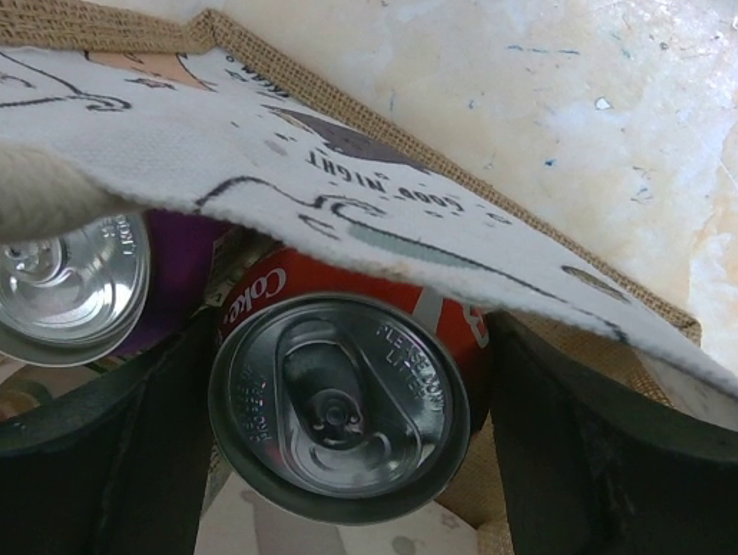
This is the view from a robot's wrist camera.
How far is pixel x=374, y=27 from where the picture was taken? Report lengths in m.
0.194

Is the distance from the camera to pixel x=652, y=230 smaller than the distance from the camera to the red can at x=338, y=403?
no

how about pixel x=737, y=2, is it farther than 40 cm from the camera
no

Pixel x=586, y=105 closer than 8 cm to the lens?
no

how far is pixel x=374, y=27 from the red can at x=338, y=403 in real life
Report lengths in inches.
5.5

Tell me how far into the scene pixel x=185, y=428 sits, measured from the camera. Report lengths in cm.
7.6

